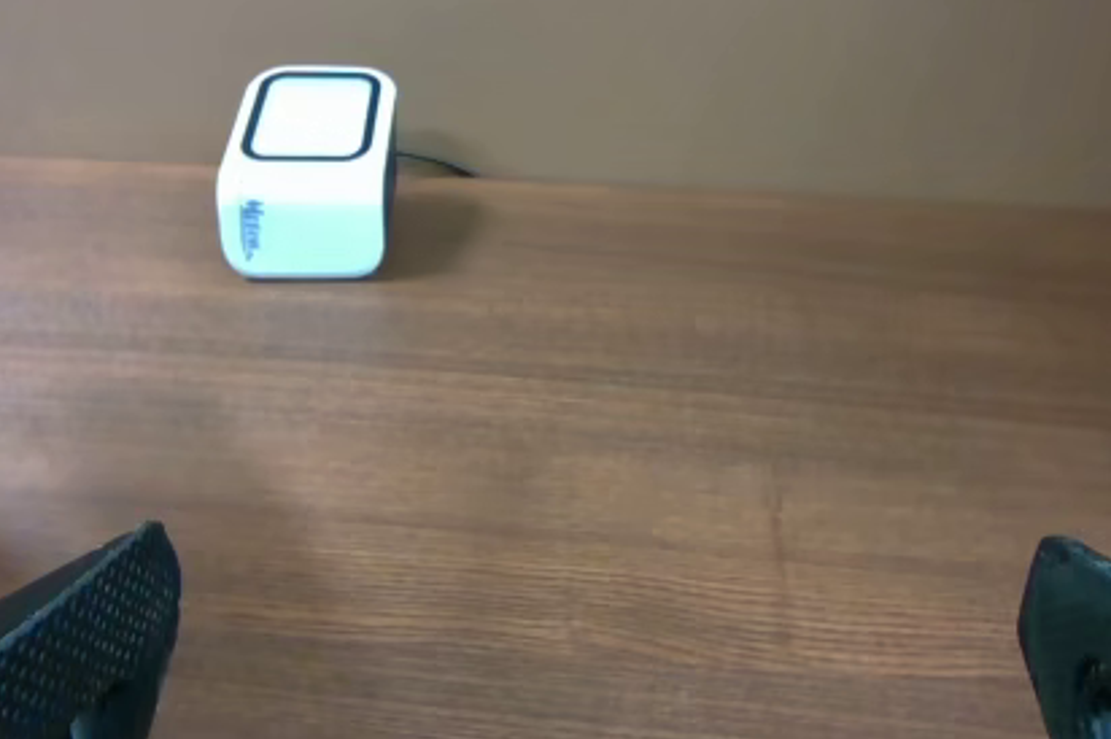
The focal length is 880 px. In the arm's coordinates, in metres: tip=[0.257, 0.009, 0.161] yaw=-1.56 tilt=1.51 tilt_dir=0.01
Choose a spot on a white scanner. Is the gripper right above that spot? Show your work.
White scanner: pixel (306, 168)
Spot straight below the gripper: below the picture
Gap right in the picture ≈ -0.159 m
Gap up in the picture ≈ 0.375 m
Picture right, in the arm's axes = (cos(yaw), sin(yaw)) = (cos(-1.56), sin(-1.56)) = (0.011, -1.000)
Picture up, in the arm's axes = (-sin(yaw), cos(yaw)) = (1.000, 0.011)
Move = gap right × picture right + gap up × picture up = -0.159 × (0.011, -1.000) + 0.375 × (1.000, 0.011) = (0.373, 0.163) m
Target = tip + move = (0.257, 0.009) + (0.373, 0.163) = (0.630, 0.172) m
Distance to move = √(0.373² + 0.163²) = 0.407 m
Lined up (within 0.02 m)? 0.407 ≥ 0.02, so no
